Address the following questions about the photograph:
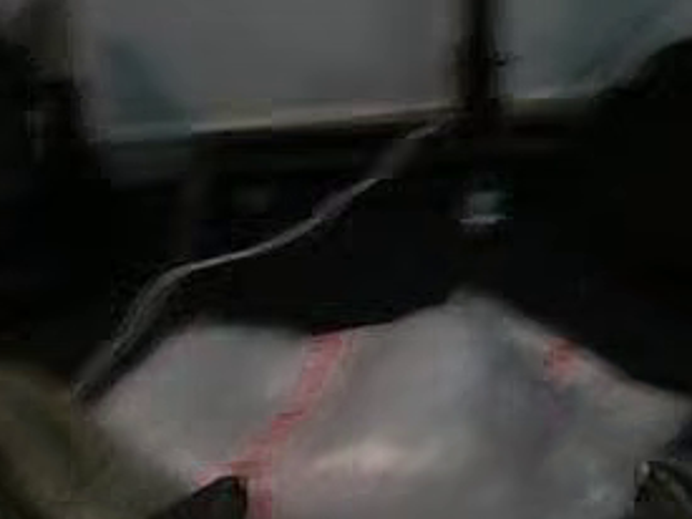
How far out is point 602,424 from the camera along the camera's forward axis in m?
1.21

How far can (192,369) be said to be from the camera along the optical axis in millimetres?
1073

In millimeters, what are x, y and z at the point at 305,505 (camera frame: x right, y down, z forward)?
(-36, 223, 917)

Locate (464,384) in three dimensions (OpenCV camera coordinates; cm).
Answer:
(11.2, 11.8, 96.5)

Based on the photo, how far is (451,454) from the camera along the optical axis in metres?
0.92

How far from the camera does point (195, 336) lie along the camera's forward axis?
1.13 metres

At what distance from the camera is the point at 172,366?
3.529 ft

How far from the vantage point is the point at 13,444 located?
0.80m

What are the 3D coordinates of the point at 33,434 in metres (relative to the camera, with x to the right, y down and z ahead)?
(-0.249, 0.140, 0.815)

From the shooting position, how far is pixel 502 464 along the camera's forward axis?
3.127 ft

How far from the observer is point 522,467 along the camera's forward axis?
989mm

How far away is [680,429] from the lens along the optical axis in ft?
4.02
